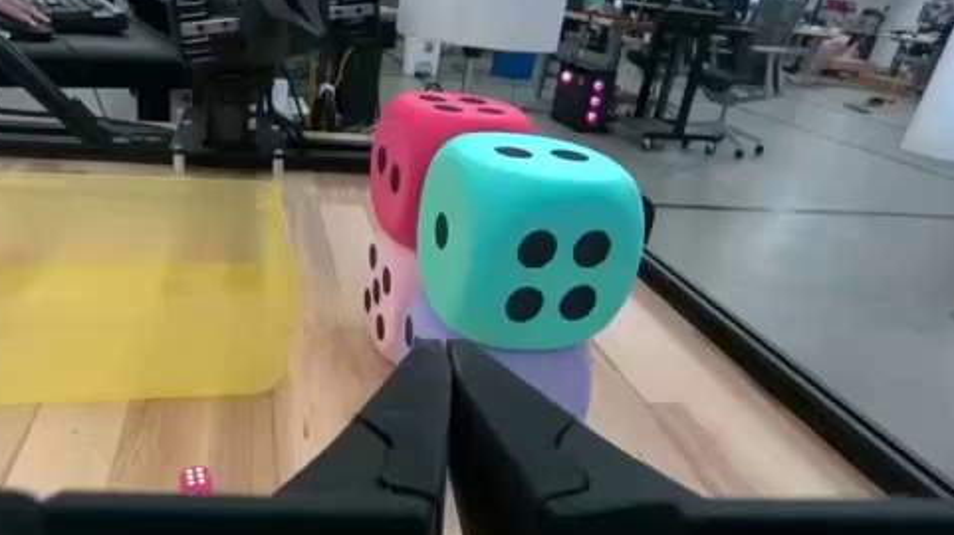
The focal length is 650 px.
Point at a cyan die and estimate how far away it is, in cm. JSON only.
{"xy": [530, 211], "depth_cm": 25.4}
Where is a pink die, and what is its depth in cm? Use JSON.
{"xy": [425, 119], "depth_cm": 33.9}
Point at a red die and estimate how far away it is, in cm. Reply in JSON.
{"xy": [195, 476], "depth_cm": 30.1}
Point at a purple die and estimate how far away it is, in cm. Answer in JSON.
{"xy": [556, 371], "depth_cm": 29.5}
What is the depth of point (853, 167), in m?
4.523
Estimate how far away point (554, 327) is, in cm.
28.1
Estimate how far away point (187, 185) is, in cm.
45.7
